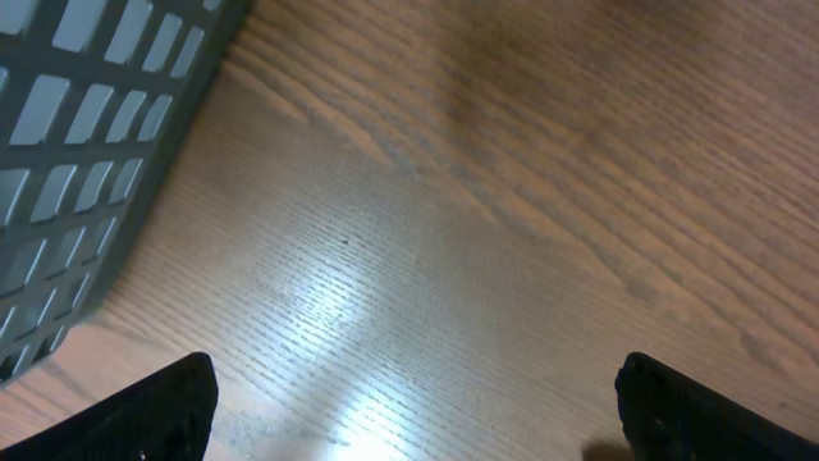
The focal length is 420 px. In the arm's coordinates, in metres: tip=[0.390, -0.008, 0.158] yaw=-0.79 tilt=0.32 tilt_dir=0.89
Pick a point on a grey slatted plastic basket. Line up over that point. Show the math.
Grey slatted plastic basket: at (109, 62)
Going straight down, the gripper lands at: (420, 249)
Offset right in the picture ≈ -0.116 m
Offset up in the picture ≈ 0.087 m
Picture right, in the arm's axes = (cos(yaw), sin(yaw)) = (cos(-0.79), sin(-0.79)) = (0.704, -0.710)
Picture up, in the arm's axes = (-sin(yaw), cos(yaw)) = (0.710, 0.704)
Move = offset right × picture right + offset up × picture up = -0.116 × (0.704, -0.710) + 0.087 × (0.710, 0.704) = (-0.020, 0.144) m
Target = tip + move = (0.390, -0.008) + (-0.020, 0.144) = (0.370, 0.136) m
Length of the move = √((-0.020)² + 0.144²) = 0.145 m
Already lined up (within 0.02 m)? 0.145 ≥ 0.02, so no
